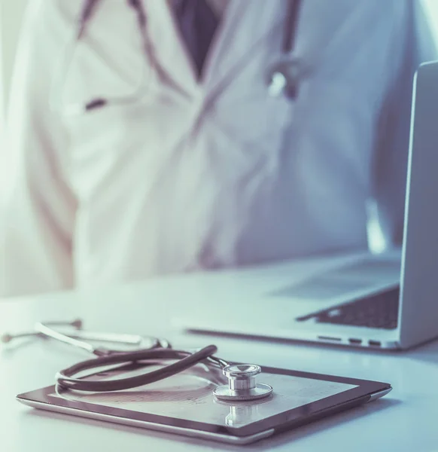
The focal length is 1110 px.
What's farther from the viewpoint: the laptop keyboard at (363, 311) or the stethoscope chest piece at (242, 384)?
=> The laptop keyboard, I'd say.
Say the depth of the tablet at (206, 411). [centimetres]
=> I'd estimate 84.1cm.
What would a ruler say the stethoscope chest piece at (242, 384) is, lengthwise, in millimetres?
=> Roughly 44mm.
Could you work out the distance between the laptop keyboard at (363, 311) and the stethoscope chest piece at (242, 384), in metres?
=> Best guess: 0.357m.
